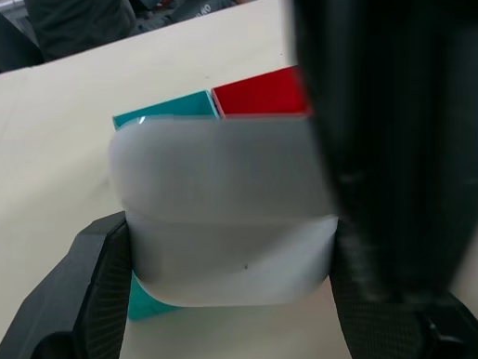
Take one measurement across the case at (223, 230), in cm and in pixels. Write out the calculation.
Physical size ≈ 4.4 cm
Edges: (222, 118), (225, 306)
Apparent size = √((225 − 222)² + (306 − 118)²) = 188 px
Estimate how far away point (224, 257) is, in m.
0.082
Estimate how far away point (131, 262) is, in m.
0.090
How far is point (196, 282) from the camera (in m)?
0.085
